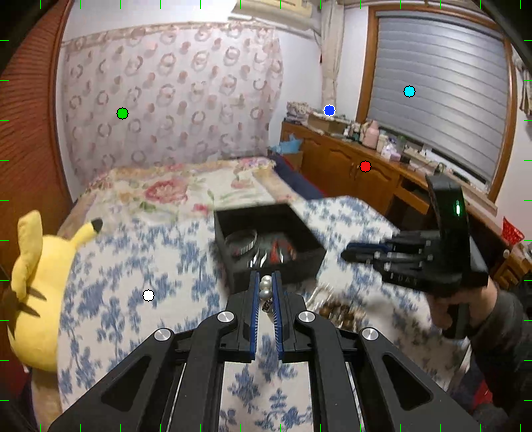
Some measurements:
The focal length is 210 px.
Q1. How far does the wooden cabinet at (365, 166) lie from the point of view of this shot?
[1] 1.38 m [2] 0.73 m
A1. [1] 1.38 m

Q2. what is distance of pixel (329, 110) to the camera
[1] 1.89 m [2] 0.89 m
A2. [1] 1.89 m

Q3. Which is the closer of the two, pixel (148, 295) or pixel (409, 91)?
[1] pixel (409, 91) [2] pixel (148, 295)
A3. [2] pixel (148, 295)

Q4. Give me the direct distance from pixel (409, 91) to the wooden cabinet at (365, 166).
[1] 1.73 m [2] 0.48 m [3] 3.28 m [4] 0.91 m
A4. [4] 0.91 m

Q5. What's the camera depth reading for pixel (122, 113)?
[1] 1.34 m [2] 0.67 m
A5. [1] 1.34 m

